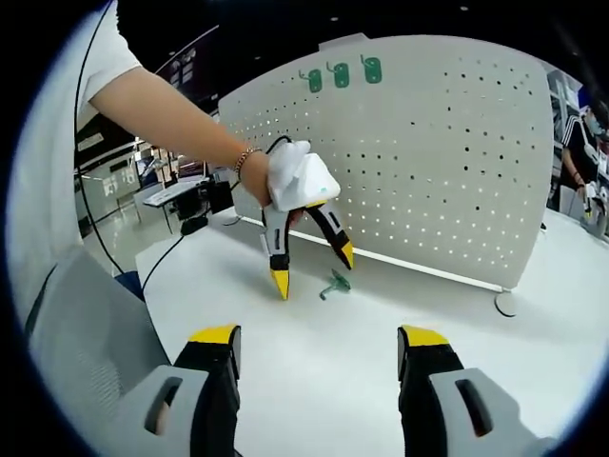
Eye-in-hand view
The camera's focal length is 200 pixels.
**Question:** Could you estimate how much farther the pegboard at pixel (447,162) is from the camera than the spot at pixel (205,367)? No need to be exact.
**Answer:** ~154 mm.

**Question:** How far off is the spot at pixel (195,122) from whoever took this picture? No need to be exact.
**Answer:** ~203 mm.

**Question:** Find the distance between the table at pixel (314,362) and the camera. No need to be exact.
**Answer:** ~190 mm.

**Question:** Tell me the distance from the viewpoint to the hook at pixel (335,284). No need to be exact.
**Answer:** ~305 mm.

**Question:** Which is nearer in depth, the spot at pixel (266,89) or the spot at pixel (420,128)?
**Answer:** The spot at pixel (420,128).

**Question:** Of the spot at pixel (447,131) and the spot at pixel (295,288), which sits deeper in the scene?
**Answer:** The spot at pixel (295,288).

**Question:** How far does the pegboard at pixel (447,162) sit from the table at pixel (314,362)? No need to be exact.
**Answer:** ~297 mm.

